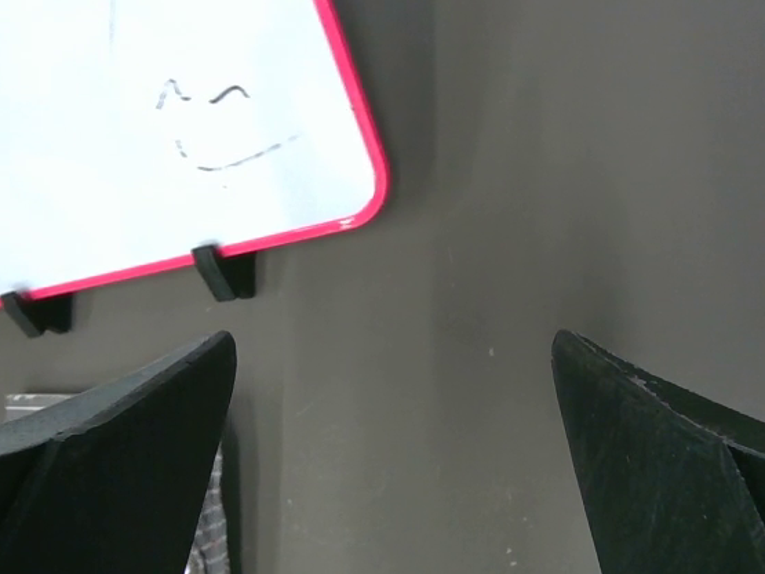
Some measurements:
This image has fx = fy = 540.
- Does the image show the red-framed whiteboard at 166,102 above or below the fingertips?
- above
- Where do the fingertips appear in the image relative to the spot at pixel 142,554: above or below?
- above
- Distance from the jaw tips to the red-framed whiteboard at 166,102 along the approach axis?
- roughly 0.132 m
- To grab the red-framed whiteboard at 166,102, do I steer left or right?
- left
